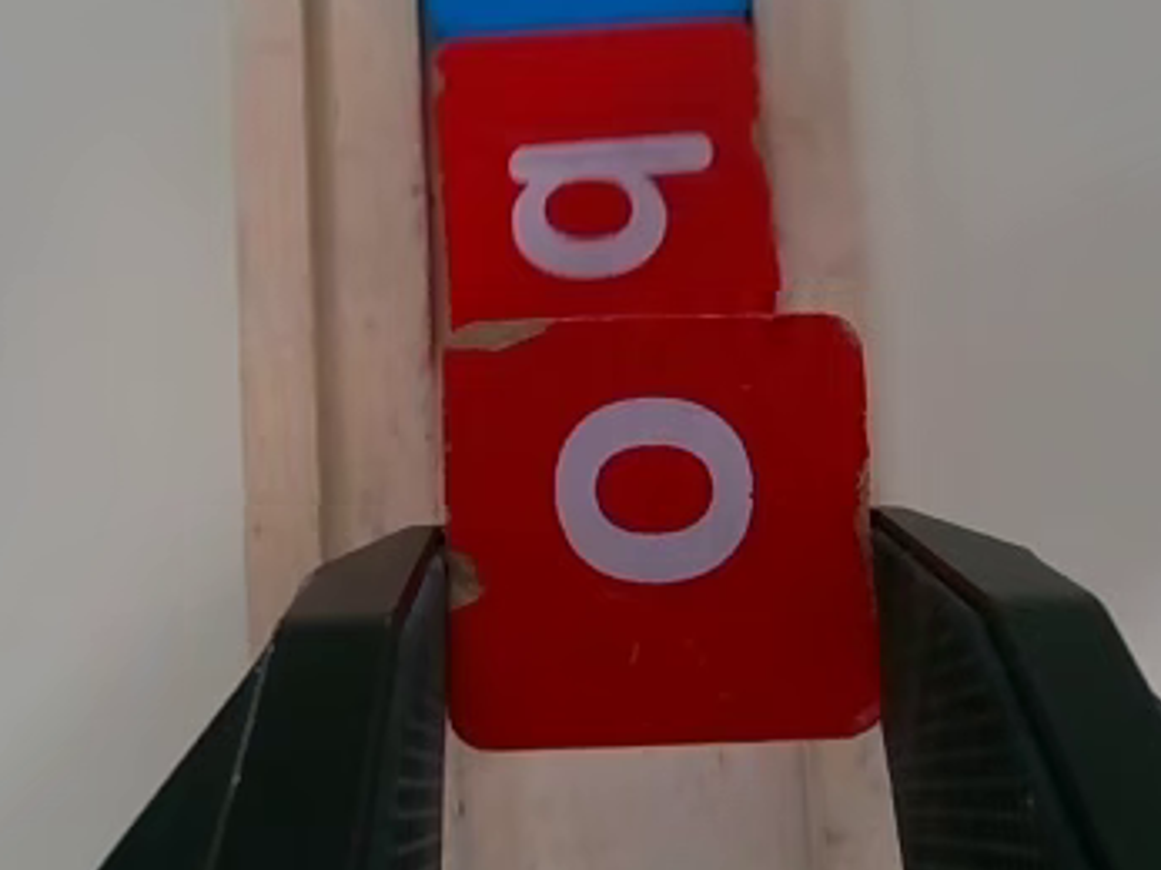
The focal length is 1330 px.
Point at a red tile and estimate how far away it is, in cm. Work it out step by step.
Position in the image: (660, 560)
Edge pixels: (651, 320), (666, 742)
Span in the image = sqrt((666 - 651)^2 + (742 - 320)^2) = 422 px
Real span ≈ 3.1 cm
Depth = focal length * real span / span in the image = 1330 * 3.1 / 422 = 9.8 cm
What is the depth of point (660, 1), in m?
0.113
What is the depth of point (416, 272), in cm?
11.9
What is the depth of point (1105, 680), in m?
0.070
